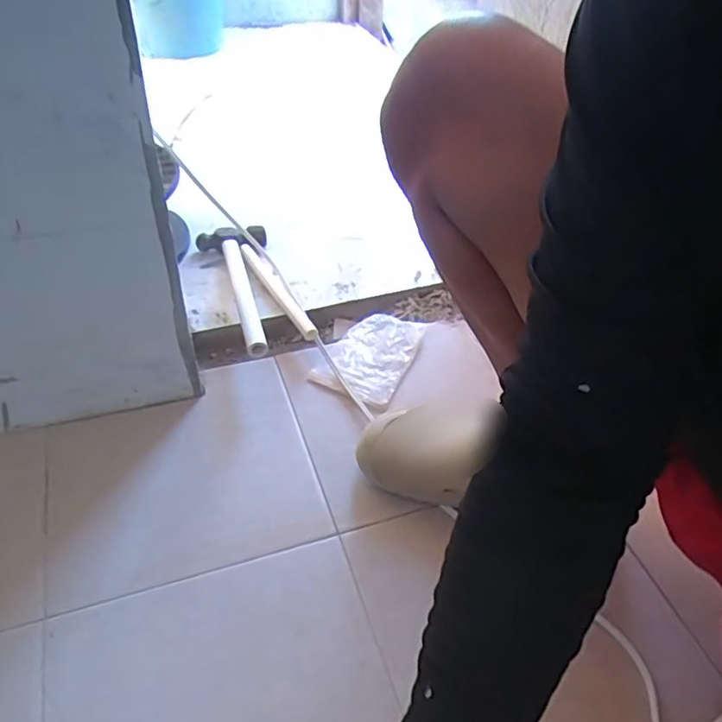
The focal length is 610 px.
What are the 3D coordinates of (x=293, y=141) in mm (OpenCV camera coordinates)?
(-160, -520, 1436)

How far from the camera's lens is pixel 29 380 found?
670 mm

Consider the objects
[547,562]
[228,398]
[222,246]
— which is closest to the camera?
[547,562]

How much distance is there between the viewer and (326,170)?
1566 mm

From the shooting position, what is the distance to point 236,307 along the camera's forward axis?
2.773 feet

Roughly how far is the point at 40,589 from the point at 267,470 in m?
0.249

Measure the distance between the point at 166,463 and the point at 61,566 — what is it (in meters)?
0.148

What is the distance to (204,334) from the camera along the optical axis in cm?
81.1

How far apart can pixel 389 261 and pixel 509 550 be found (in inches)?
60.46

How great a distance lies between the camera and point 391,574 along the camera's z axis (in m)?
0.609

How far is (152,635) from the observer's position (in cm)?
56.0

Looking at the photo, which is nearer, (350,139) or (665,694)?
(665,694)

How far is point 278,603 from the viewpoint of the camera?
59.1cm

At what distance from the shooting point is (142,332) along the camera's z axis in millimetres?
679

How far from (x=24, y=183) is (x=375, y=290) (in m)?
1.371

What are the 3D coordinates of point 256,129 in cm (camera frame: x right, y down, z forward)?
(-22.1, -49.2, 128.7)

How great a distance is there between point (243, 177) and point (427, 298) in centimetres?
62.4

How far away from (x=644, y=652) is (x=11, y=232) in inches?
27.48

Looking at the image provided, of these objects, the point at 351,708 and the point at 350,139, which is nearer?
the point at 351,708

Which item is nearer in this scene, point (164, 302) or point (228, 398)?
point (164, 302)

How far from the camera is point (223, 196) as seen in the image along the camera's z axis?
1266 millimetres

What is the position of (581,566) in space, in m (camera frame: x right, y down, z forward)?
(0.124, 0.115, 0.340)

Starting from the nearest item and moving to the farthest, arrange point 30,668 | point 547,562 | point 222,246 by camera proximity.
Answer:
point 547,562 → point 30,668 → point 222,246
